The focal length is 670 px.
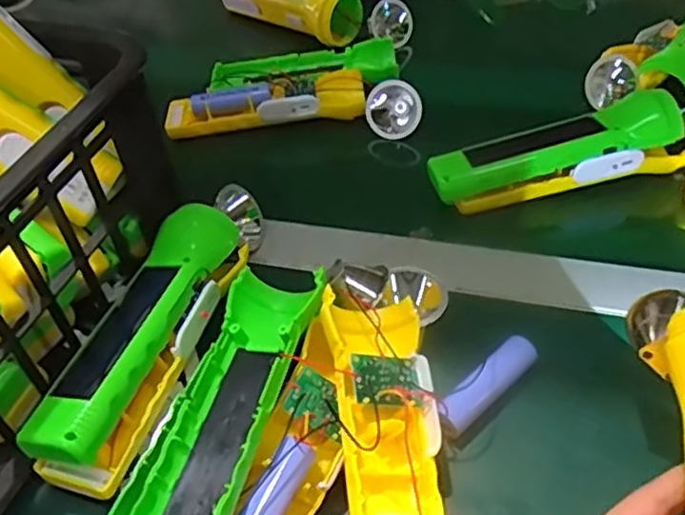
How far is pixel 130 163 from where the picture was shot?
1.247 feet

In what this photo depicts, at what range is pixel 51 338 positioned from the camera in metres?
0.38

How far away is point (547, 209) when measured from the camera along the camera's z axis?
0.49 meters

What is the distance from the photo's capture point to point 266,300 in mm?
361

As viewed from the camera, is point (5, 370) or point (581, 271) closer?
point (5, 370)

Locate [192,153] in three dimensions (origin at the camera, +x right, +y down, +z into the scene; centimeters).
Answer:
(-12.5, -8.7, 56.1)

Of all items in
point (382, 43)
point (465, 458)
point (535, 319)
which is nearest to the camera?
point (465, 458)

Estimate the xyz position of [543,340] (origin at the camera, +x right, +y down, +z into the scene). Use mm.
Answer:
(114, 47, 379)

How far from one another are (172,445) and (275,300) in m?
0.10

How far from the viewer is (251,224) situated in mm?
447

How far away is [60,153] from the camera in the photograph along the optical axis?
0.32 m

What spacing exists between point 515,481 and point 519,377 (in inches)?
2.29

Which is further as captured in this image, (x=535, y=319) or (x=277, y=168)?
(x=277, y=168)

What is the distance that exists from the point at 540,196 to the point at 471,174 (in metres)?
0.05

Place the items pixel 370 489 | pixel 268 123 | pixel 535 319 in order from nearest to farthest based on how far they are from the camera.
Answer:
1. pixel 370 489
2. pixel 535 319
3. pixel 268 123

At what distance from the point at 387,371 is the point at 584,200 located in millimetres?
246

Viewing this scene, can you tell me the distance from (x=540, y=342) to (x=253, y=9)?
0.48 meters

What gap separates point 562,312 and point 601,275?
3.8 centimetres

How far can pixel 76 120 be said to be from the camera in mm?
324

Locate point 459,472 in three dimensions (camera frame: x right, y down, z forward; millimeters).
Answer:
(57, 105, 327)

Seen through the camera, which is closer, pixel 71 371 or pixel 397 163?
pixel 71 371

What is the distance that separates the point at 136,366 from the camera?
33.4cm

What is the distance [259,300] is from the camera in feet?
1.18
